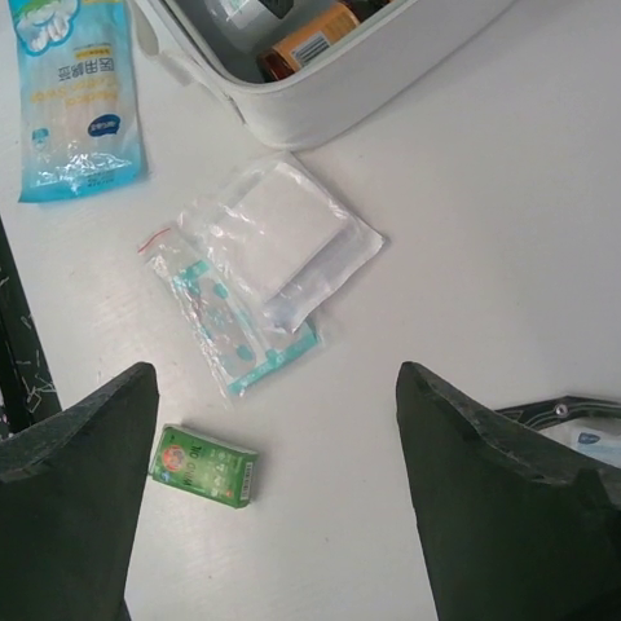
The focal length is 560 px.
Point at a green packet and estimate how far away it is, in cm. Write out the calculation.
Position in the image: (199, 465)
Edges: (196, 493), (215, 438)
Span in pixels = sqrt((215 - 196)**2 + (493 - 438)**2) = 58 px
True span ~ 3.5 cm
Depth = focal length * true span / span in pixels = 560 * 3.5 / 58 = 33.8 cm
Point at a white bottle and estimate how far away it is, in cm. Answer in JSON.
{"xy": [242, 26], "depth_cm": 33.9}
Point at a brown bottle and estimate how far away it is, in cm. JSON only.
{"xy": [311, 42], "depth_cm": 32.5}
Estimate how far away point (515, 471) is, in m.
0.080
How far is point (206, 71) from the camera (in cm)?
31.3
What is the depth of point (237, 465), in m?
0.333
